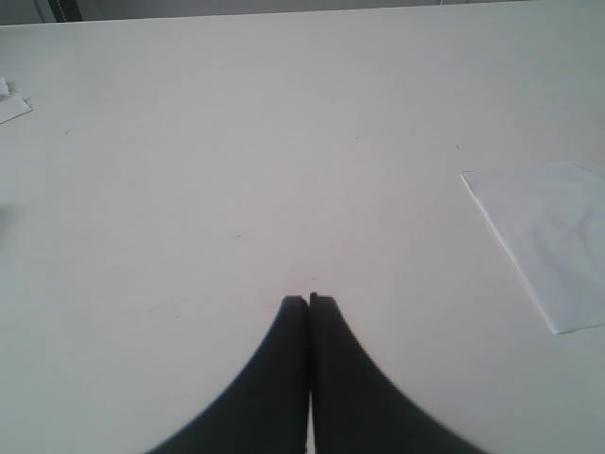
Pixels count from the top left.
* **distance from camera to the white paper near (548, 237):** 36.3 cm
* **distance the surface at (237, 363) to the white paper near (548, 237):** 25.4 cm
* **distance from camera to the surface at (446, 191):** 41.1 cm
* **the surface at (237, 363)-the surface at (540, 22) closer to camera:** the surface at (237, 363)
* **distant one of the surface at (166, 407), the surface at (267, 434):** the surface at (166, 407)
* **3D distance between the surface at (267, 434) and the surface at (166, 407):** 22.8 cm
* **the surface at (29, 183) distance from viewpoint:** 43.5 cm
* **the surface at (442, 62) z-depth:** 61.0 cm
